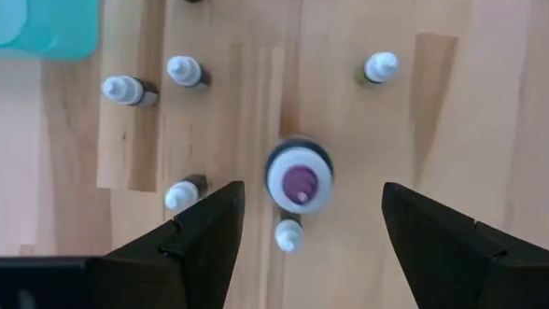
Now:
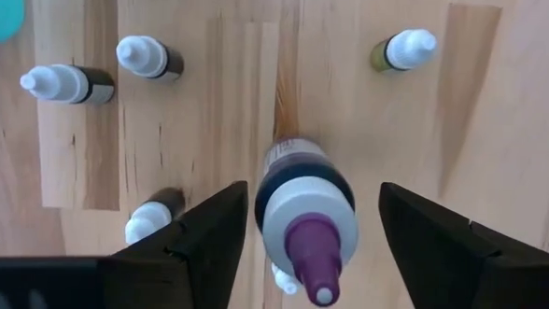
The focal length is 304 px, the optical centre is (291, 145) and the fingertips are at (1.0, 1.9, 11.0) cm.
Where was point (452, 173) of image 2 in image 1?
[424, 166]
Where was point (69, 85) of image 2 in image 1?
[131, 91]
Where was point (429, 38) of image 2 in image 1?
[392, 58]
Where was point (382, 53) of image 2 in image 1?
[361, 70]
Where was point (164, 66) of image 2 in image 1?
[199, 79]
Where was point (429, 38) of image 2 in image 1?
[391, 58]
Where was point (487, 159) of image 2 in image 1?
[453, 156]
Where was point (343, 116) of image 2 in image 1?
[334, 118]
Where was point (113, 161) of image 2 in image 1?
[153, 153]
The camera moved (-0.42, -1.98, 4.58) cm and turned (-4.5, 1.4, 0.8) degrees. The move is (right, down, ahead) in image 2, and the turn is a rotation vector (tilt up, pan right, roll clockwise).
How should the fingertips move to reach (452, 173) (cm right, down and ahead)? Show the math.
In image 1: (424, 166)
Lens distortion: small
Without the rotation = (424, 166) rotated by (4.5, -1.4, -0.8) degrees = (415, 140)
Parallax in x = 415 - 452 = -37 px
Pixels from centre = 415 - 291 = 124 px
Depth = (focal length * move right - pixels from centre * move ahead) / parallax = (304 * (-0.42) - 124 * 4.58) / (-37) = (-127.68 - 567.92) / (-37) = -695.6 / (-37) = 18.8 cm
Right of the camera = (x - centre x) * depth / focal length = (452 - 291) * 18.8 / 304 = 10.0 cm
Down from the camera = (y - centre y) * depth / focal length = (173 - 145) * 18.8 / 304 = 1.7 cm
Offset = (right, down, depth) - fingertips = (10.0, 1.7, 18.8) - (1.0, 1.9, 11.0) = (9.0, -0.2, 7.8) cm
Would the fingertips close on that exact spot? no
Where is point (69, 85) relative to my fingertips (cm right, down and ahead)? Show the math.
In image 1: (131, 91)
Lens distortion: small
Without the rotation = (131, 91) rotated by (4.5, -1.4, -0.8) degrees = (118, 67)
Parallax in x = 118 - 69 = 49 px
Pixels from centre = 118 - 291 = -173 px
Depth = (focal length * move right - pixels from centre * move ahead) / parallax = (304 * (-0.42) - (-173) * 4.58) / 49 = (-127.68 - (-792.34)) / 49 = 664.66 / 49 = 13.6 cm
Right of the camera ≈ -10.1 cm
Down from the camera ≈ -2.7 cm
Offset = (right, down, depth) - fingertips = (-10.1, -2.7, 13.6) - (1.0, 1.9, 11.0) = (-11.1, -4.6, 2.6) cm
Would the fingertips close on that exact spot? no
